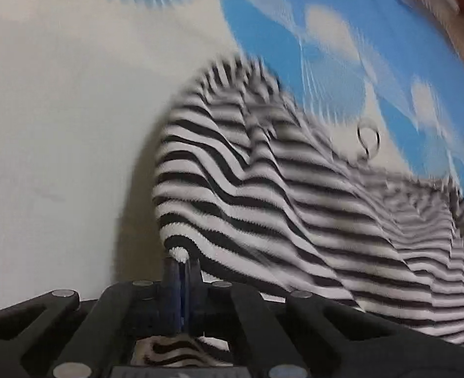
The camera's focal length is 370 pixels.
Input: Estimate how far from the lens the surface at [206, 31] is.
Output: About 38.1 centimetres.
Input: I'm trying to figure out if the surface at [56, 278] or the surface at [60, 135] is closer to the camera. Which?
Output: The surface at [56, 278].
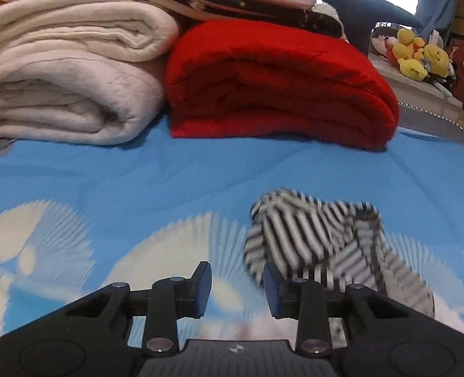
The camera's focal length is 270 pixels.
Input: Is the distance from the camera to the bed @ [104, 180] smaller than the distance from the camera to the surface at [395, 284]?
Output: No.
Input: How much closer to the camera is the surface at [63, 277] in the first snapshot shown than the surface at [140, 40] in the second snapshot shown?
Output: 26.6 centimetres.
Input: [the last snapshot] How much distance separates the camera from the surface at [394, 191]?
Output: About 50.5 centimetres.
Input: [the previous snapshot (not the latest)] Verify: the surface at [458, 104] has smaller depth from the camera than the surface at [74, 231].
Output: No.
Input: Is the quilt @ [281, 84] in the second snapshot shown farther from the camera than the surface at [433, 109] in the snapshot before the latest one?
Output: No.
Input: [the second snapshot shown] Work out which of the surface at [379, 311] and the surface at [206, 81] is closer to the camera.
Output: The surface at [379, 311].
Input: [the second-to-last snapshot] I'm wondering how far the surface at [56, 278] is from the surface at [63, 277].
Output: About 0.5 centimetres.
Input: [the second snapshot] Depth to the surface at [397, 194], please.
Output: About 49.8 centimetres.
